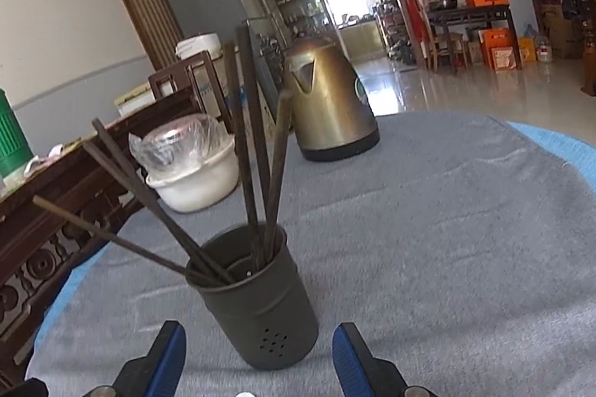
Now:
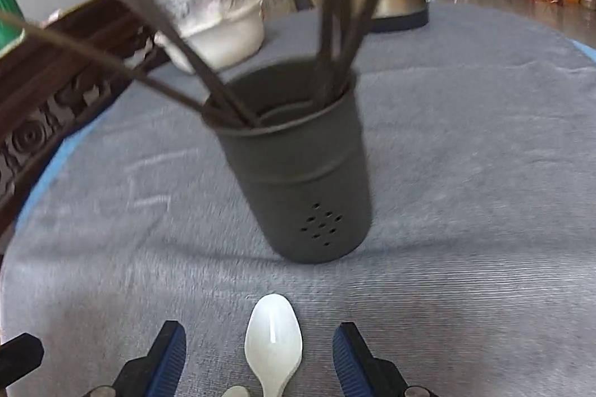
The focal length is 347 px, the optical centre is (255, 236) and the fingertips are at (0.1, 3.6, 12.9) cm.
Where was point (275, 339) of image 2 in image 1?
out of view
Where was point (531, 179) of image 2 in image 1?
[450, 278]
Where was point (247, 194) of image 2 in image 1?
[222, 326]
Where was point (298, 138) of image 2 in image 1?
[250, 288]
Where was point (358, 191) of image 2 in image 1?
[297, 317]
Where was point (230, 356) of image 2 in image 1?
out of view
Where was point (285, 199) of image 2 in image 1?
[247, 327]
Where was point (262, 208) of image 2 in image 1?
[233, 334]
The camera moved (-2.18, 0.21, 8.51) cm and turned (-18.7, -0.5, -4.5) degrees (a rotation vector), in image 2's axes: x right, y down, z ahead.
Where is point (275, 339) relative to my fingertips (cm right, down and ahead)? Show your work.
Same point in image 1: out of view, so can't triangulate
Depth ≈ 17.6 cm
Right of the camera ≈ 1.0 cm
Down from the camera ≈ 5.4 cm
Offset = (right, down, depth) - fingertips = (1.0, 5.4, 17.6) - (0.1, 3.6, 12.9) = (0.9, 1.8, 4.7) cm
Between the fingers? no
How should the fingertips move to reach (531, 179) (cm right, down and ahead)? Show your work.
Same point in image 1: (450, 278)
Lens distortion: too large to triangulate
Depth ≈ 19.1 cm
Right of the camera ≈ 20.2 cm
Down from the camera ≈ -4.2 cm
Offset = (right, down, depth) - fingertips = (20.2, -4.2, 19.1) - (0.1, 3.6, 12.9) = (20.1, -7.8, 6.2) cm
Between the fingers? no
